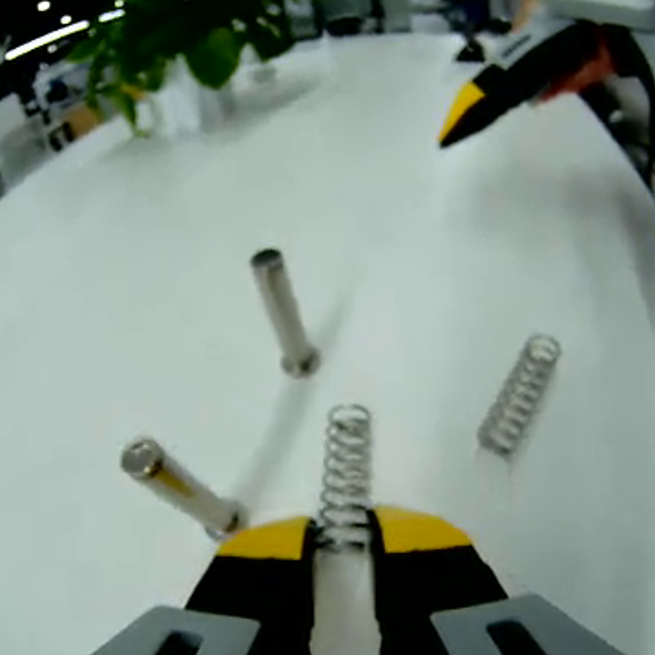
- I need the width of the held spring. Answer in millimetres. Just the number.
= 17
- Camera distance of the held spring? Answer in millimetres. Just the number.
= 137
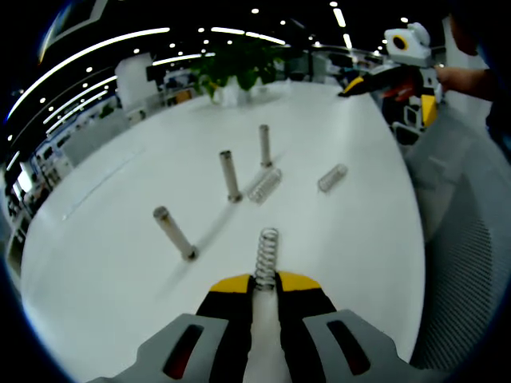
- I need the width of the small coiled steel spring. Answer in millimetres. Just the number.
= 16
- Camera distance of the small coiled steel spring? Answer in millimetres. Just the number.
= 132
